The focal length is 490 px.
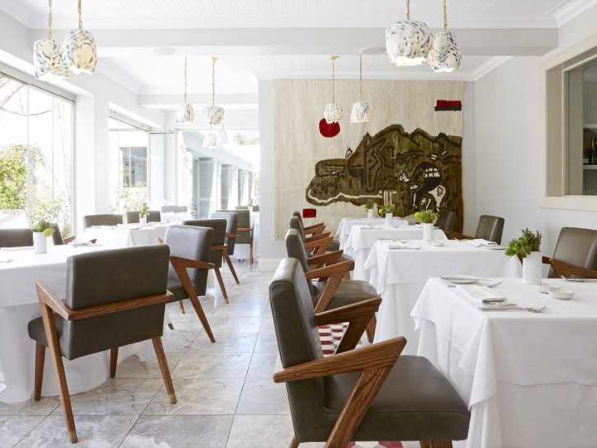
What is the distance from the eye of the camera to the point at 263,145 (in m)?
7.14

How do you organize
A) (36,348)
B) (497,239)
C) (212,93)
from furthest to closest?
(212,93)
(497,239)
(36,348)

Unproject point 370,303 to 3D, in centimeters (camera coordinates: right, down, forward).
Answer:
(31, 34, 207)

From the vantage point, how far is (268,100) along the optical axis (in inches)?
283

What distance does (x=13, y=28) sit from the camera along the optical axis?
4.86 metres

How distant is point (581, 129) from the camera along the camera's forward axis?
199 inches

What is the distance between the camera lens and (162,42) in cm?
499

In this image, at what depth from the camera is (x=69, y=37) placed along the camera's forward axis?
296cm

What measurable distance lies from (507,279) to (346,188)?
5.02 metres

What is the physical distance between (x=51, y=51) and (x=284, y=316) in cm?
252

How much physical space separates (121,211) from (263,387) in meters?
6.82

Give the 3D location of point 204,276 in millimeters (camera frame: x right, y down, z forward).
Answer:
(-711, 398, 3688)

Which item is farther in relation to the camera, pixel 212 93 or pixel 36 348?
pixel 212 93

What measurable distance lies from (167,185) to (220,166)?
247cm

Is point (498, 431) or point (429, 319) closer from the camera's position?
point (498, 431)

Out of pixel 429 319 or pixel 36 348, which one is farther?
pixel 36 348

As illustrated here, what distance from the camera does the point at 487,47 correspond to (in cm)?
512

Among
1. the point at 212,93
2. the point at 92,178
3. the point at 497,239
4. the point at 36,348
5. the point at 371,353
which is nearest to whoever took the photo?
the point at 371,353

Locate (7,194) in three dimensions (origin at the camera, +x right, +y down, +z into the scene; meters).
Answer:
(-3.32, -0.34, 5.61)

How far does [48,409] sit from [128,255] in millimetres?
995

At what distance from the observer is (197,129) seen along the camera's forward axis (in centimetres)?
995

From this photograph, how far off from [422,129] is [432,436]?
246 inches

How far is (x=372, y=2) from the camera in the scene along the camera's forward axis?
15.5ft
